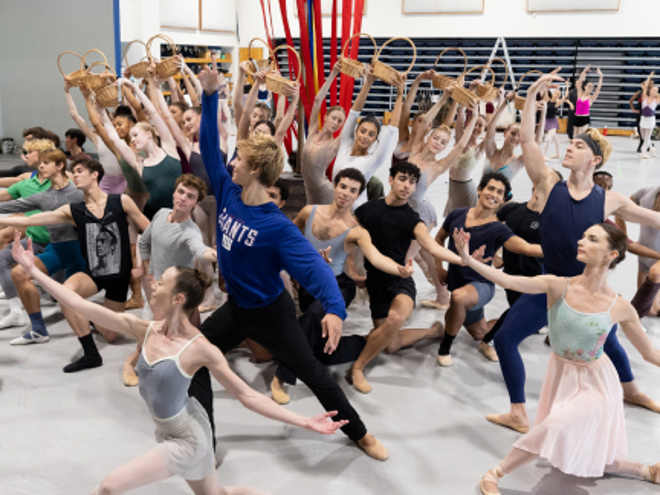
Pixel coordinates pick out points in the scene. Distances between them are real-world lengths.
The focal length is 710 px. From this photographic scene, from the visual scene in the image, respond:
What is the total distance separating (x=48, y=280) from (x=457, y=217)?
293 centimetres

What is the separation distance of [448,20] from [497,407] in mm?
16872

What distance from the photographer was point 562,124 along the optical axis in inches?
769

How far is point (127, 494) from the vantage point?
312 cm

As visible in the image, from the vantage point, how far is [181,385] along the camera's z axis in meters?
2.64

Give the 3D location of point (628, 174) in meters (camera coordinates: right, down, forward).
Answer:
(4.92, -1.21, 12.62)

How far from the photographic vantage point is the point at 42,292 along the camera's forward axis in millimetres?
5507

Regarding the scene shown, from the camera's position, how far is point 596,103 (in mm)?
19436

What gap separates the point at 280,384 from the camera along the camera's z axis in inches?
167

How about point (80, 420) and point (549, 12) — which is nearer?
point (80, 420)

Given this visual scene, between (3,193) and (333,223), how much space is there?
2.43 m

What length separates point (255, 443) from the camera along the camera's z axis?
3.64m

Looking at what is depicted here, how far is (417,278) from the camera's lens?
6.90 m

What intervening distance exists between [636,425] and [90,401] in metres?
3.05

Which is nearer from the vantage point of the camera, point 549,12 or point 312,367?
point 312,367

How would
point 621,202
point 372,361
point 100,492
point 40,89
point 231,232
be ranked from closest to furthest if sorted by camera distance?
point 100,492, point 231,232, point 621,202, point 372,361, point 40,89

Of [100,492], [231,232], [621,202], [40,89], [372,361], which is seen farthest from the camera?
[40,89]

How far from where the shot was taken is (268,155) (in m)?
3.21

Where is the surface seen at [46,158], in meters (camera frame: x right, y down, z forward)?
(-1.96, -0.62, 4.69)

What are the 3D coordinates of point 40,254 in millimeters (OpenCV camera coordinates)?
(-2043, 49, 4767)

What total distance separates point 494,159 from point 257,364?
3041mm

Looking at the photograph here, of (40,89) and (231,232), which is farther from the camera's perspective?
(40,89)

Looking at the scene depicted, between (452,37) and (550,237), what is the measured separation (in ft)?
54.6
